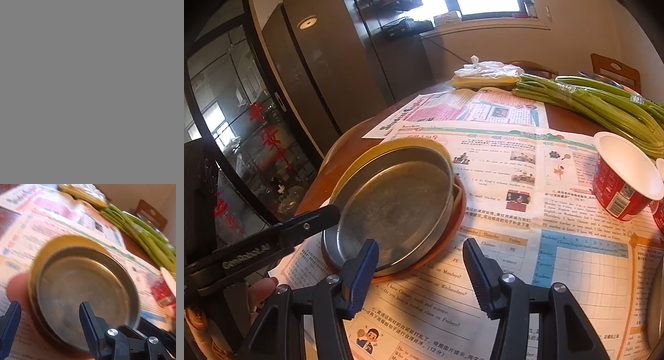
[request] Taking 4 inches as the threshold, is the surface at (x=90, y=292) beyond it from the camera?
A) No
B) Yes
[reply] B) Yes
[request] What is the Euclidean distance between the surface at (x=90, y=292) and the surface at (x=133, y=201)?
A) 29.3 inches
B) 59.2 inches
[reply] B) 59.2 inches
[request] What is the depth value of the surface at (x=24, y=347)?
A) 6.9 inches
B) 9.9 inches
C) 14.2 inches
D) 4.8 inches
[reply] D) 4.8 inches
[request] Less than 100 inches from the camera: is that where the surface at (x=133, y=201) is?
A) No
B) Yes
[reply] B) Yes
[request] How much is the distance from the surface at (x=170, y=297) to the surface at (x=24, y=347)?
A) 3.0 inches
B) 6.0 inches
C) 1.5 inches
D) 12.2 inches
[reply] D) 12.2 inches
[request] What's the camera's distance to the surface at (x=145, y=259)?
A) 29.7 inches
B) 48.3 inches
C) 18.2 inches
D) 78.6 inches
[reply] C) 18.2 inches
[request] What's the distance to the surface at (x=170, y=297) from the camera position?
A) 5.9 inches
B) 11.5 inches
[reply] B) 11.5 inches
